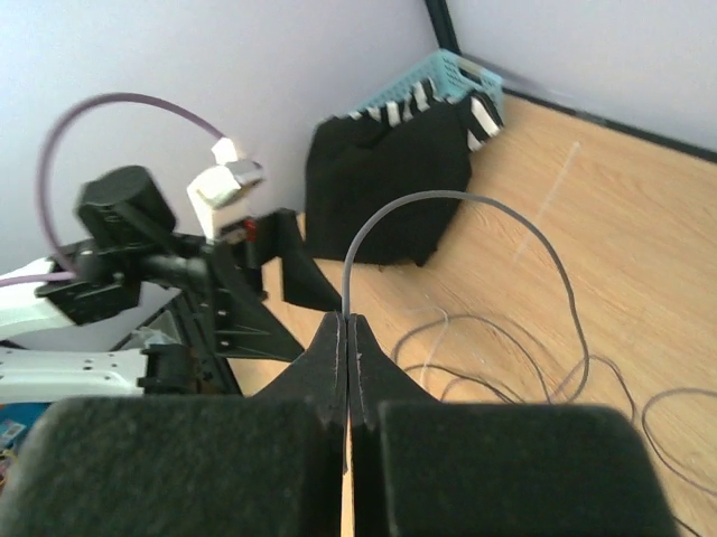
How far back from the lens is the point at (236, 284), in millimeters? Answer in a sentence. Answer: The depth of the point at (236, 284) is 361 millimeters.
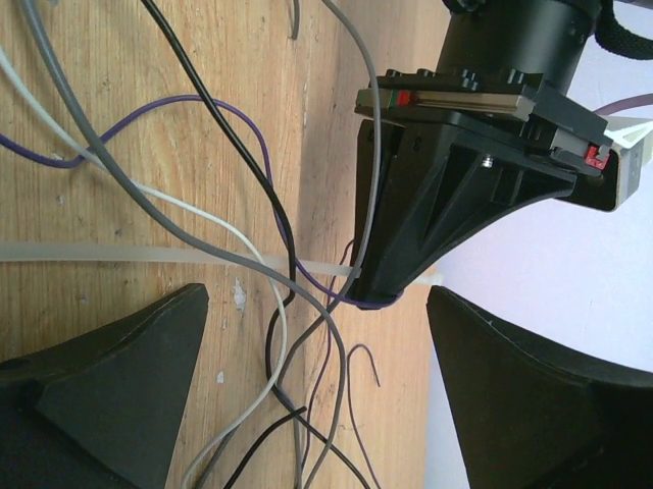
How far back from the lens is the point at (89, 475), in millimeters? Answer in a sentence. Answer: The depth of the point at (89, 475) is 78 millimeters.
